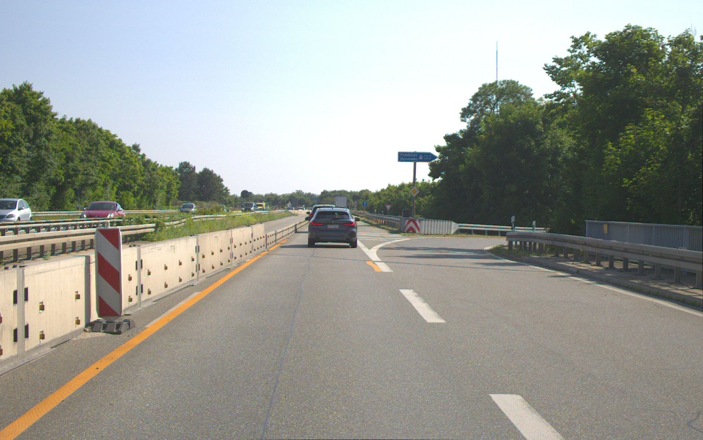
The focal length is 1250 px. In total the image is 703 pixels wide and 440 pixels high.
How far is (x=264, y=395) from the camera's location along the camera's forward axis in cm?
983

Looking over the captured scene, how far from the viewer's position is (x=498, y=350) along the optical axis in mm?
13031

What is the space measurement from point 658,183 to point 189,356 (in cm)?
2711

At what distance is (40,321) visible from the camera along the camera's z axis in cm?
1189

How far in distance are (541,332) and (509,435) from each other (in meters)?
6.74

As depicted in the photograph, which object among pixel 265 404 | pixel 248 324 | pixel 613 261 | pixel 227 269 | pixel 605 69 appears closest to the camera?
pixel 265 404

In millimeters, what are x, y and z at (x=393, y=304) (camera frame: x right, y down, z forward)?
(658, 1314, 18727)

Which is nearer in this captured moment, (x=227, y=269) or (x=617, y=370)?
(x=617, y=370)

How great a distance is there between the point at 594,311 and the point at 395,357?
6.29m

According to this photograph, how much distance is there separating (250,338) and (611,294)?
8974 millimetres

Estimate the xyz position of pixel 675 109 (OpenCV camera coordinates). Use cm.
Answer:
(1137, -366, 4372)

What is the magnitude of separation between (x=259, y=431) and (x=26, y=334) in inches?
157

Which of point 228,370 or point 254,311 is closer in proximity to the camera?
point 228,370

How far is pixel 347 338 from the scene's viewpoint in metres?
13.9

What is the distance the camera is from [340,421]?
860 centimetres

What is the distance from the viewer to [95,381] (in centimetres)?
1054

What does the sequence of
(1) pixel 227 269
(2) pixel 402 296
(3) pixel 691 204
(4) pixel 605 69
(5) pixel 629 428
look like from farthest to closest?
1. (4) pixel 605 69
2. (3) pixel 691 204
3. (1) pixel 227 269
4. (2) pixel 402 296
5. (5) pixel 629 428

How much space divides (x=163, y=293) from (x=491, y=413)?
952 centimetres

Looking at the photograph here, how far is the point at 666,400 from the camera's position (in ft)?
31.9

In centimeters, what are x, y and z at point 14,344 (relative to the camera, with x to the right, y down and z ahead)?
(-293, 112, 1097)

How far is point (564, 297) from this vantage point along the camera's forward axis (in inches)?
794

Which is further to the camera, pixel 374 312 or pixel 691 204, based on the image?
pixel 691 204

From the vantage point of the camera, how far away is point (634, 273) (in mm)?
25776
